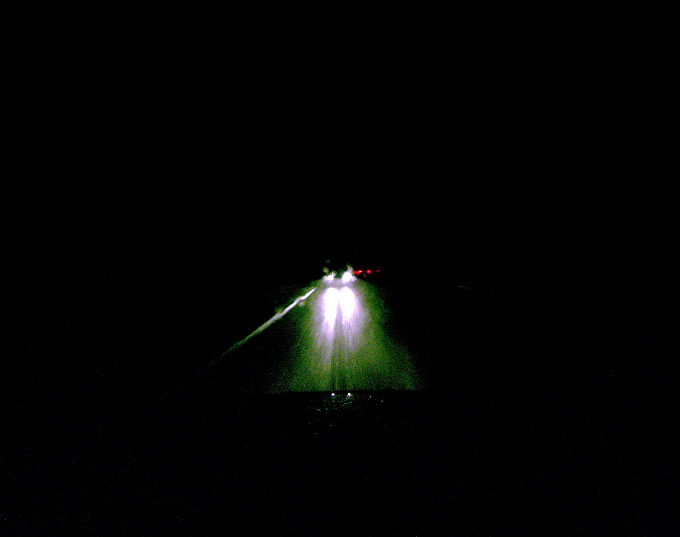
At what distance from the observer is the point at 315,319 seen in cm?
808

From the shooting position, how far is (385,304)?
35.4 feet

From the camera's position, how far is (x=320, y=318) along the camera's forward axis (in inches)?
318

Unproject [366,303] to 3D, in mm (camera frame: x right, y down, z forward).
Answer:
(1139, 1492, 10929)

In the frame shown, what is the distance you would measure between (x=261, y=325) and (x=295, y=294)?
7.93 meters

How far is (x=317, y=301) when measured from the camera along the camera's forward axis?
494 inches

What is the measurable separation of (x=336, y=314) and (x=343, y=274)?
585 inches

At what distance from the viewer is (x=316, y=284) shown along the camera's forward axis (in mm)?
22225

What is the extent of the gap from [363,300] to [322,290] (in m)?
6.67

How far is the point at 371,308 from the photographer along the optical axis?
974 cm

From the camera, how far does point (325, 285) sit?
80.5ft

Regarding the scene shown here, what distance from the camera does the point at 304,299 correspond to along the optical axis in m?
13.5

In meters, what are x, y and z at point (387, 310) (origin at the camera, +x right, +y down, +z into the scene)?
(1.79, 1.51, 9.22)

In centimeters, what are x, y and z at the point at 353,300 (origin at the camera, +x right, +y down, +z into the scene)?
(64, 151, 1213)

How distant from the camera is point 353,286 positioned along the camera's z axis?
21083 mm
